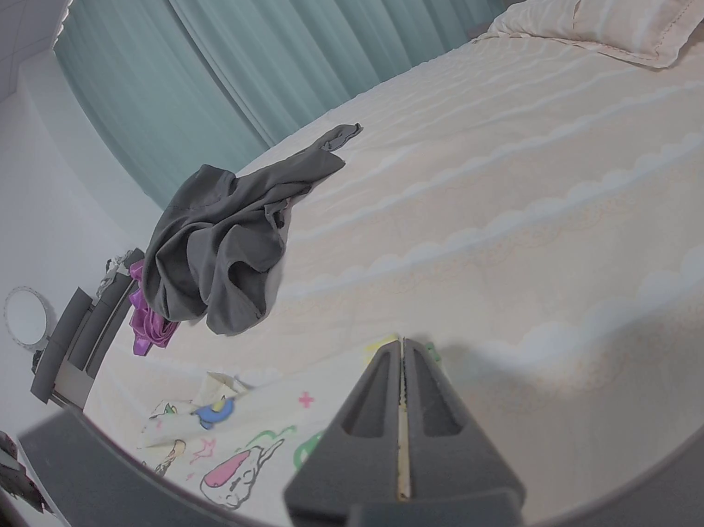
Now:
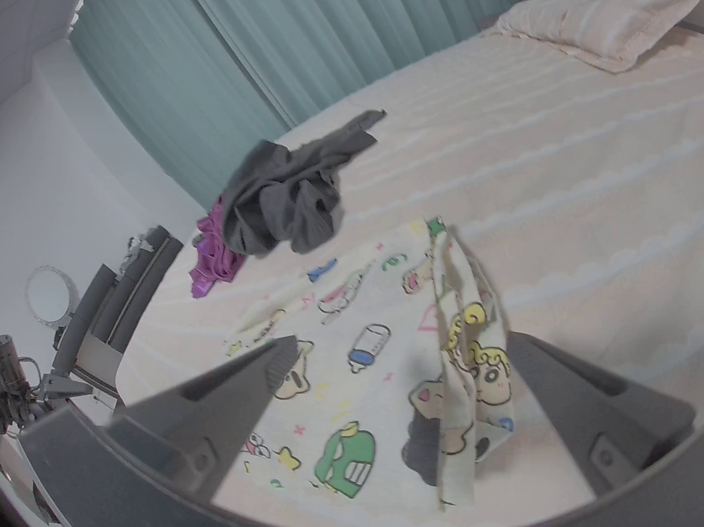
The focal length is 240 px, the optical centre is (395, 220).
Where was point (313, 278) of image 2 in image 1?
[206, 425]
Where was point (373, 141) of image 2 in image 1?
[340, 164]
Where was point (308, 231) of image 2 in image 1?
[230, 307]
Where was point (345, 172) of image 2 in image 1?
[298, 209]
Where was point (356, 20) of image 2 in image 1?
[339, 31]
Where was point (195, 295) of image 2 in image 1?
[137, 352]
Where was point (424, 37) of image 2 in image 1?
[412, 50]
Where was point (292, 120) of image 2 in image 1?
[270, 138]
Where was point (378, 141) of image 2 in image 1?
[346, 164]
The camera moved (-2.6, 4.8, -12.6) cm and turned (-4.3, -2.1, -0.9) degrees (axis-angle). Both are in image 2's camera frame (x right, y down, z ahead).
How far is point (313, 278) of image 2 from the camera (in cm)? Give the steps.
Match in image 1: (206, 425)
Lens distortion: too large to triangulate
Depth by eye ≈ 22.6 cm
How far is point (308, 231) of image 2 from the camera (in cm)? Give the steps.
Match in image 1: (230, 307)
Lens distortion: too large to triangulate
Depth by eye ≈ 32.2 cm
